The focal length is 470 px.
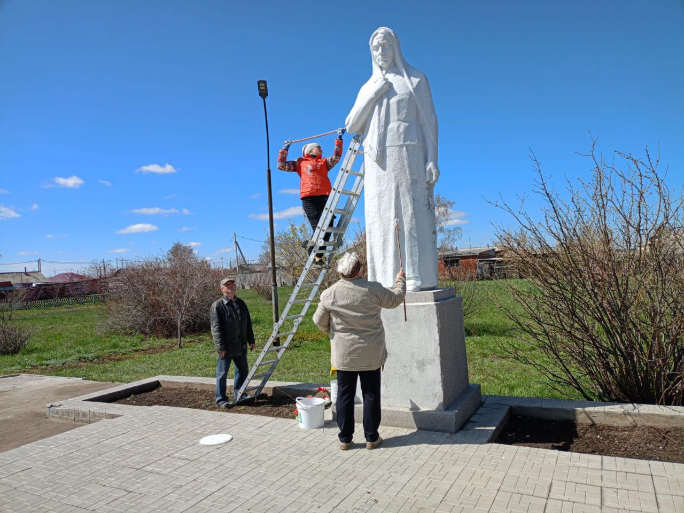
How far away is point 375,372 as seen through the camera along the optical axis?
457 centimetres

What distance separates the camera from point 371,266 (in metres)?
5.52

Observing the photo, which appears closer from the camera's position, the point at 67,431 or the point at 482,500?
the point at 482,500

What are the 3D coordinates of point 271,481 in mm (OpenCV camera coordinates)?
(-591, 1893, 3973)

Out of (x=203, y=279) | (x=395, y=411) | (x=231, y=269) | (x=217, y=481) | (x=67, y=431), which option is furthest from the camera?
(x=231, y=269)

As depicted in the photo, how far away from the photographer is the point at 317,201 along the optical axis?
7633 mm

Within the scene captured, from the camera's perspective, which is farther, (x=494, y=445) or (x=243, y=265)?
(x=243, y=265)

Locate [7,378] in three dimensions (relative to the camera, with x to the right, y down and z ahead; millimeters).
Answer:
(-7714, 2813, 10891)

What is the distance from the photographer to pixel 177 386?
823 centimetres

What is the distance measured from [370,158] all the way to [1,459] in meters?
5.17

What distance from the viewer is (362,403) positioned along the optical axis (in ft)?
17.3

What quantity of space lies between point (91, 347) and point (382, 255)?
43.1ft

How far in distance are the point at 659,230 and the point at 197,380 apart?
7.03 meters

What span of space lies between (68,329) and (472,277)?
16442 mm

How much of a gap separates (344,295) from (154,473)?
94.7 inches

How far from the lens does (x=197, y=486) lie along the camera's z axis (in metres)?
4.02

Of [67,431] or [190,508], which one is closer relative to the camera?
[190,508]

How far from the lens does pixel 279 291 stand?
2930cm

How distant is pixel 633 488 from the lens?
346 centimetres

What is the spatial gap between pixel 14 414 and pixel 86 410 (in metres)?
1.89

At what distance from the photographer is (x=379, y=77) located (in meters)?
5.50

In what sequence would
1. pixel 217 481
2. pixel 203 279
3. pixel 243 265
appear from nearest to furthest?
1. pixel 217 481
2. pixel 203 279
3. pixel 243 265

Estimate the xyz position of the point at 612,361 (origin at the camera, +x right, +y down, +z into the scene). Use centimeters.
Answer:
(320, 124, 559)
